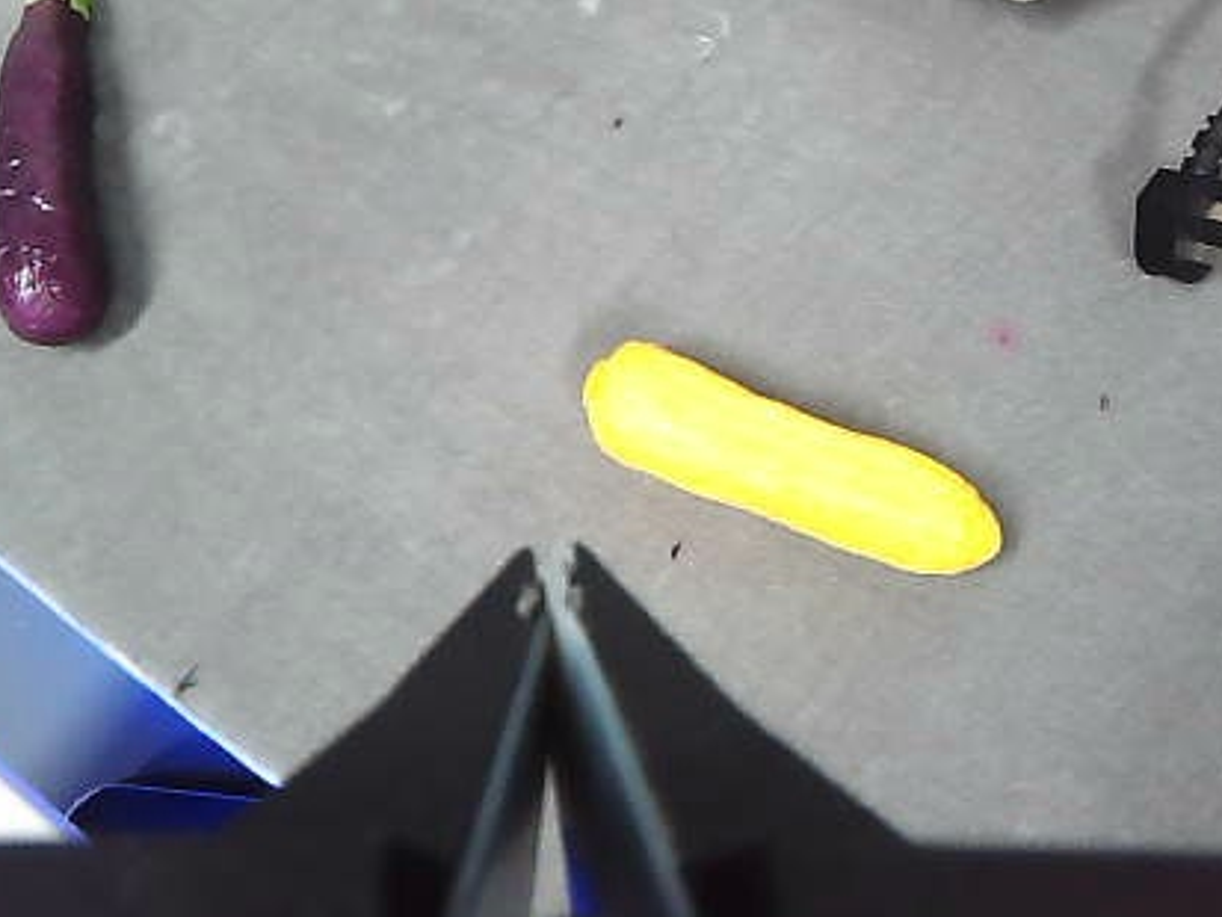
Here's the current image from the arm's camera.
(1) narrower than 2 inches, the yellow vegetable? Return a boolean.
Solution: true
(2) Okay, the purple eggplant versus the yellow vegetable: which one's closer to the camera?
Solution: Looking at the purple eggplant and the yellow vegetable, the camera sits closer to the yellow vegetable.
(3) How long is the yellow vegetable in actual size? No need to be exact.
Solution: From one end to the other, the yellow vegetable is roughly 5 inches.
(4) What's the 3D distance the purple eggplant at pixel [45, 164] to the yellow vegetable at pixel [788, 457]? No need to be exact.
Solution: The actual distance between the purple eggplant and the yellow vegetable is close to 11 inches.
